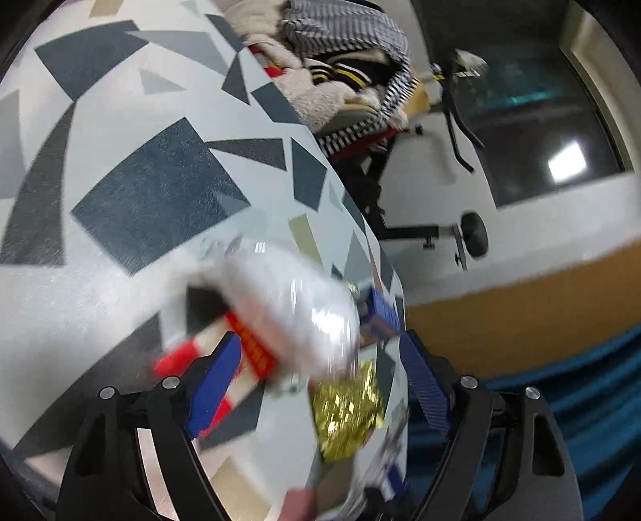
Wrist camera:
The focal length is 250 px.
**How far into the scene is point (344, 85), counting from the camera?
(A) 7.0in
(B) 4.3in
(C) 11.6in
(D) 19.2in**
(D) 19.2in

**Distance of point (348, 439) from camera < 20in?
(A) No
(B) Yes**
(B) Yes

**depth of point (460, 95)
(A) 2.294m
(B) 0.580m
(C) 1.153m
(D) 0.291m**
(C) 1.153m

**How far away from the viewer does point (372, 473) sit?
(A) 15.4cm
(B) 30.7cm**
(B) 30.7cm

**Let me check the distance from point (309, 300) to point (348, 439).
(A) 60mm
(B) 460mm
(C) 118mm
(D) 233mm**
(D) 233mm

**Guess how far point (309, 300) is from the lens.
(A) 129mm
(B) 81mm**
(A) 129mm

